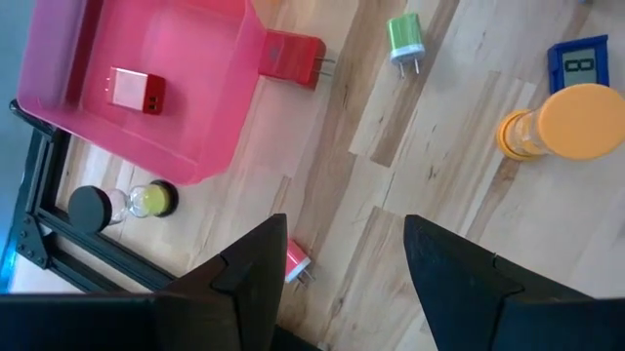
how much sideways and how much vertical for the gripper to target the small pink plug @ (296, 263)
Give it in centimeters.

2.9 cm to the left and 13.1 cm down.

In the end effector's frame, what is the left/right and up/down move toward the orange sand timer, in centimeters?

Adjust 13.4 cm to the right and 2.3 cm up.

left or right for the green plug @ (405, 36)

The green plug @ (405, 36)? right.

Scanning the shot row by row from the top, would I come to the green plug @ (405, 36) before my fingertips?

Yes.

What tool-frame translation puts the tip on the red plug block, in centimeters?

3.3 cm to the left, 6.0 cm up and 22.8 cm forward, gripper frame.

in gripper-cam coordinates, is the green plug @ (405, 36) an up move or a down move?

Up, in the image.

